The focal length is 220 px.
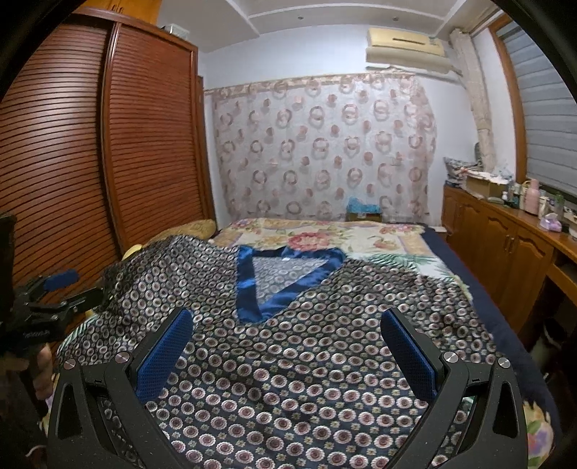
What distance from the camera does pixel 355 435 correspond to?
149 mm

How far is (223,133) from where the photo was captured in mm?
2145

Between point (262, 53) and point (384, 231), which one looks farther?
point (262, 53)

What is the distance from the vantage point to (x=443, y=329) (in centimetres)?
24.6

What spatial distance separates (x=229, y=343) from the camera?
27.1 cm

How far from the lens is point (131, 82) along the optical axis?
659mm

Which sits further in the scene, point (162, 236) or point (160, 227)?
point (160, 227)

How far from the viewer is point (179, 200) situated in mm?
1183

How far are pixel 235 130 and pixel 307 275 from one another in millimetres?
2186

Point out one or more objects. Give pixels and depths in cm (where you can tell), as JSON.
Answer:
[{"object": "bed", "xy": [379, 235], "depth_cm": 131.1}, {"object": "patterned garment", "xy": [289, 361], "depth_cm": 24.2}, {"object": "slatted wooden wardrobe", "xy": [108, 144], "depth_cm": 63.9}, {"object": "air conditioner", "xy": [408, 47]}, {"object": "low wooden cabinet", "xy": [505, 235]}, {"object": "ring-patterned curtain", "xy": [325, 144]}]

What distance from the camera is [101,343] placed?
26.6 cm

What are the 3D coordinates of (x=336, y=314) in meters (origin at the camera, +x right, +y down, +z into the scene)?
(0.073, 0.093, 0.313)

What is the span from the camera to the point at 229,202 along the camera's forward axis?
95.57 inches

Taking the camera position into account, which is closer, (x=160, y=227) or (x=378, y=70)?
(x=160, y=227)

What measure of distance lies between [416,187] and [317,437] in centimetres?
223.3

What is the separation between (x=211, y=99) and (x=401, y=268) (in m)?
2.535

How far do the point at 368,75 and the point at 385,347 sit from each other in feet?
7.572

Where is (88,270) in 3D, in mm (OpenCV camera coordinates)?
(-745, 81, 629)
